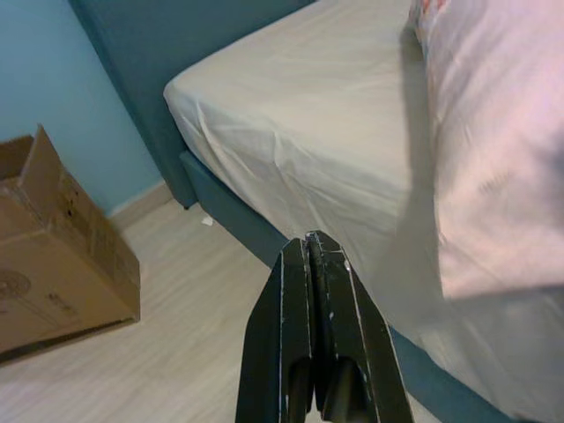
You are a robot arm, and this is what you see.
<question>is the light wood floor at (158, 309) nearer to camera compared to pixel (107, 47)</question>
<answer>no</answer>
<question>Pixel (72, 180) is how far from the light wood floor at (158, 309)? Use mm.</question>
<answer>Best guess: 345 millimeters.</answer>
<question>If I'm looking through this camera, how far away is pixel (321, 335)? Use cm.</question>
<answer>That's 7.1 centimeters.</answer>
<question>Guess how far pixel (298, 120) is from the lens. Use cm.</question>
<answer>It's roughly 54.2 centimeters from the lens.</answer>
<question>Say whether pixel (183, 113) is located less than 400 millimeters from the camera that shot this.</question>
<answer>no</answer>
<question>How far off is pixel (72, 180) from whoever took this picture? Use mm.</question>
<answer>Roughly 700 millimeters from the viewpoint.</answer>
